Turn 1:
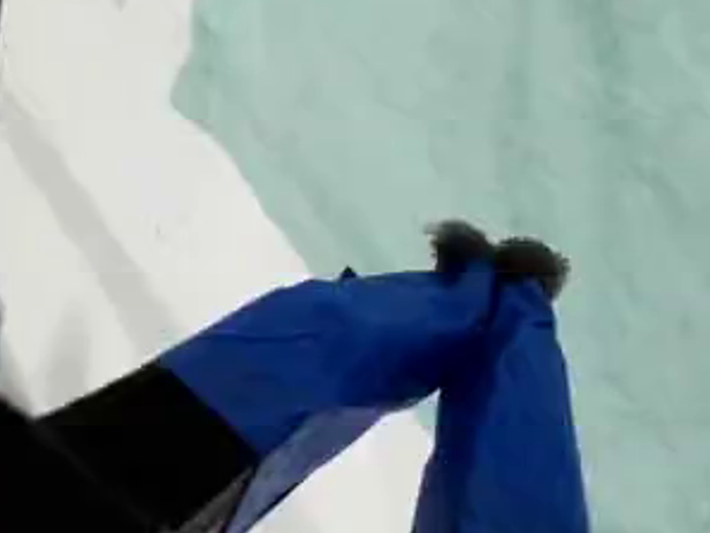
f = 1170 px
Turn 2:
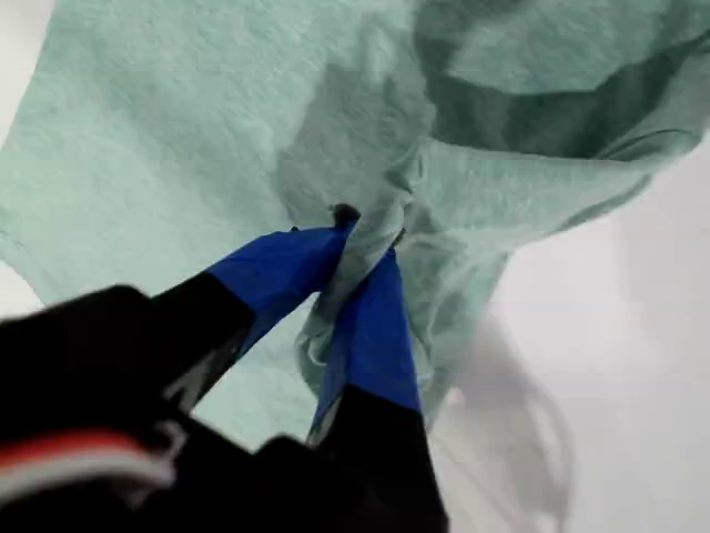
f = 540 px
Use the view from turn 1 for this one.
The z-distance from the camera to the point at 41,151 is 0.577 m.
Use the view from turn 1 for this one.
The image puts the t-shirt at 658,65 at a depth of 0.264 m.
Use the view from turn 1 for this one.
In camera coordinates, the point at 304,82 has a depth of 0.382 m.
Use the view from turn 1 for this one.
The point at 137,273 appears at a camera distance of 0.487 m.
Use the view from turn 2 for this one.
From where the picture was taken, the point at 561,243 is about 0.207 m away.
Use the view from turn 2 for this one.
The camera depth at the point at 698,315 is 0.198 m.
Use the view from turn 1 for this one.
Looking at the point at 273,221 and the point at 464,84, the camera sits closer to the point at 464,84.
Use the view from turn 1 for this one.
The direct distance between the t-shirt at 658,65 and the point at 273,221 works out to 0.168 m.
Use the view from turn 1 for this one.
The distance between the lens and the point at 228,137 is 0.422 m.
